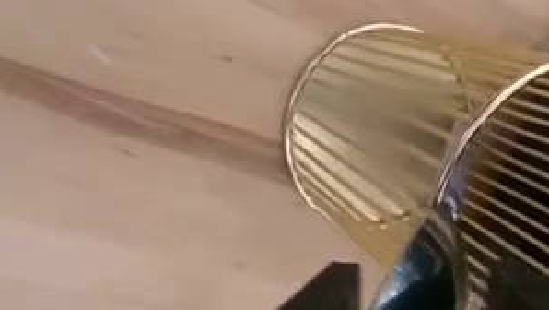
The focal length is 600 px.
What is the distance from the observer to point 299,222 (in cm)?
23.1

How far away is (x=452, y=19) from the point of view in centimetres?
23.0

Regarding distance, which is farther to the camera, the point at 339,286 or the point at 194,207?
the point at 194,207

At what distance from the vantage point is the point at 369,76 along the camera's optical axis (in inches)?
8.79

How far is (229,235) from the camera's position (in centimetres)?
22.4

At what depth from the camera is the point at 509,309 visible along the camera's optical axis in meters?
0.089

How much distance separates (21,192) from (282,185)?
8.5cm

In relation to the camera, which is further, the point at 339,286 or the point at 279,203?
the point at 279,203

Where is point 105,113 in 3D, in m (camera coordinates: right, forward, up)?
(-0.052, 0.202, 0.013)

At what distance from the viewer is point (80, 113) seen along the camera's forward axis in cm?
20.0

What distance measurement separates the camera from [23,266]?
206mm

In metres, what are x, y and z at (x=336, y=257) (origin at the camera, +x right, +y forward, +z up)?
(0.025, 0.239, -0.041)

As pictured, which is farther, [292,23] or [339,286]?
[292,23]

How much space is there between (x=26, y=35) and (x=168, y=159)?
0.183 feet

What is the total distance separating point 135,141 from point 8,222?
0.150 feet

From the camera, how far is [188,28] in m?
0.203

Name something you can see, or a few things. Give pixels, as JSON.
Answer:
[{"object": "gold wire cup", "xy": [529, 189]}]

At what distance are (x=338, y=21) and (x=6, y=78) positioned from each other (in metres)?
0.107
